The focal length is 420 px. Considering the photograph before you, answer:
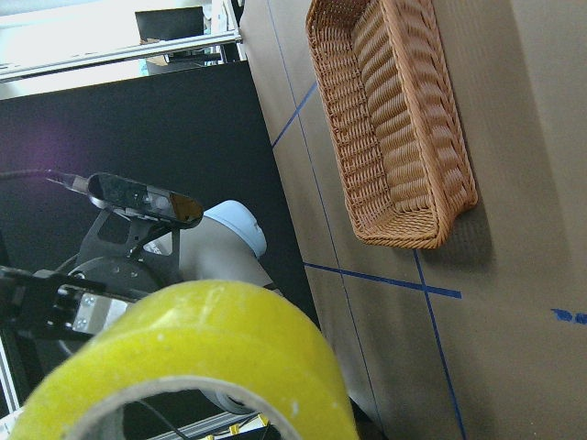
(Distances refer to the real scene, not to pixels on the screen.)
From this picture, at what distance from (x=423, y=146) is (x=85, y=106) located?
4.051 ft

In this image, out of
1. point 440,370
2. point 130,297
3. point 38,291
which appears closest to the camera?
point 38,291

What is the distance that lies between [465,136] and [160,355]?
0.42 m

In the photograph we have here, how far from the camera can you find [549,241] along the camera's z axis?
0.37 m

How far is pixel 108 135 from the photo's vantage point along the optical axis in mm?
1342

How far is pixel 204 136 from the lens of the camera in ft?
4.61

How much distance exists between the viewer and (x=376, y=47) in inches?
21.82

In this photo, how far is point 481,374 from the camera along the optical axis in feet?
1.77

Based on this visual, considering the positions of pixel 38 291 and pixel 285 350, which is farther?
pixel 38 291

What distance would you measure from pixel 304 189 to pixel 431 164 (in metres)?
0.75

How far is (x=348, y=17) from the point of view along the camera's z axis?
0.58 meters

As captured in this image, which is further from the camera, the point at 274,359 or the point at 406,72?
the point at 406,72

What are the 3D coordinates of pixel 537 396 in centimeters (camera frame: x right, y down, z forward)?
(25.5, 18.6, 44.2)

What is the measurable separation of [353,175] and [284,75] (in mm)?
523

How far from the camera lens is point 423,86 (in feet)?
1.39

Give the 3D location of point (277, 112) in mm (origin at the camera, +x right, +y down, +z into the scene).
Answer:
(-50, -308, 1227)

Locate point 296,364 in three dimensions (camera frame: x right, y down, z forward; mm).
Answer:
(1, 40, 116)

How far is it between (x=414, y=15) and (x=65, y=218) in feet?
3.89

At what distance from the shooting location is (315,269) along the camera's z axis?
1267mm

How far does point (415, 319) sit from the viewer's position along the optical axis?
2.248ft

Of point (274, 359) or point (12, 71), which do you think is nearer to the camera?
point (274, 359)

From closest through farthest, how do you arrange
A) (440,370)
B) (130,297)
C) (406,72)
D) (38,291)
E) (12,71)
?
(38,291)
(130,297)
(406,72)
(440,370)
(12,71)

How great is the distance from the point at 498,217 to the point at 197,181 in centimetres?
110.5
